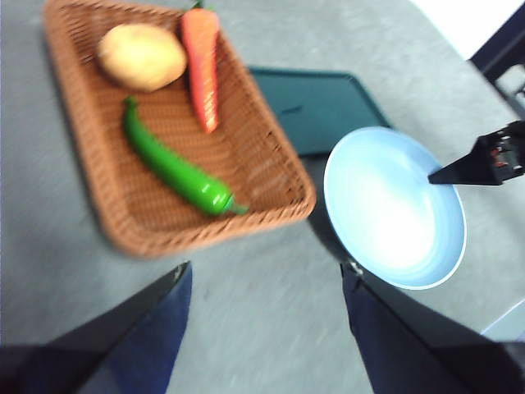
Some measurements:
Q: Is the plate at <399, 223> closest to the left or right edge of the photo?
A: right
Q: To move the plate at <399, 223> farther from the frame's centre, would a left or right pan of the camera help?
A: left
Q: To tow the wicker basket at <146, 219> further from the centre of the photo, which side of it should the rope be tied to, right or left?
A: left
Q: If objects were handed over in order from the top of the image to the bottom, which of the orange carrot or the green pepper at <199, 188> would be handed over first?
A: the orange carrot
